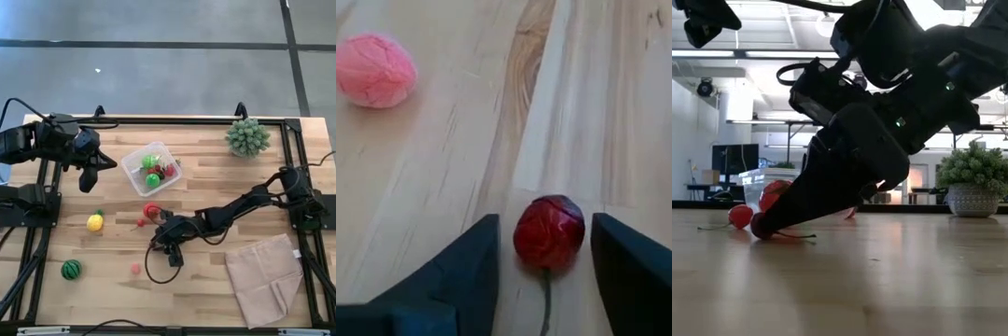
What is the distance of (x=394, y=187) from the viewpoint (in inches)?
5.15

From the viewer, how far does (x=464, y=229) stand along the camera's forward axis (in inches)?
4.75

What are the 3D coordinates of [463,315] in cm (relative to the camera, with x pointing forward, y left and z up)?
(6.2, 0.7, -2.5)

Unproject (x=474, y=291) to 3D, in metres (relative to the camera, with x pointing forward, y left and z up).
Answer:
(0.068, 0.006, -0.023)

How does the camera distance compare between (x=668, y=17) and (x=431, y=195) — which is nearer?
(x=431, y=195)

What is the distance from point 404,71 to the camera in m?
0.137

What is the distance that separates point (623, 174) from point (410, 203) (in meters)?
0.075

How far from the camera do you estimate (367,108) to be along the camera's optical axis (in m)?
0.152

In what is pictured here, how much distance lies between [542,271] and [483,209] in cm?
2.9

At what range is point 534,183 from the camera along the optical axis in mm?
128

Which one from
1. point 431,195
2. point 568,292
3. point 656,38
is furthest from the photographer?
point 656,38

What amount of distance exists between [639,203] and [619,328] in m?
0.049

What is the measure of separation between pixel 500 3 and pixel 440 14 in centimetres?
3.0

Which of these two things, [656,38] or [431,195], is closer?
[431,195]

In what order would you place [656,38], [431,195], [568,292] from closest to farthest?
1. [568,292]
2. [431,195]
3. [656,38]

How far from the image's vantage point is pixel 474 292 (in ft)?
0.223

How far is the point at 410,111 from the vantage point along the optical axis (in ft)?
0.490

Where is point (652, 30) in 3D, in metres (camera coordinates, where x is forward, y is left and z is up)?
(0.166, -0.069, 0.064)

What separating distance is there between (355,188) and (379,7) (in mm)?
108

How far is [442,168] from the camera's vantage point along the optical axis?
5.25 inches

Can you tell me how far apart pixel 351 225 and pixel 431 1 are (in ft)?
0.409

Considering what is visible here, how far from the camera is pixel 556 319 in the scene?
4.09 inches
